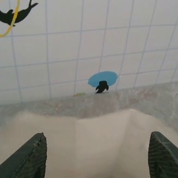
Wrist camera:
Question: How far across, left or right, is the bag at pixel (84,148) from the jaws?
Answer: Should be 1.2 cm to the left.

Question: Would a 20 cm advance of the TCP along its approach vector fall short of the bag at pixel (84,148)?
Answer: No

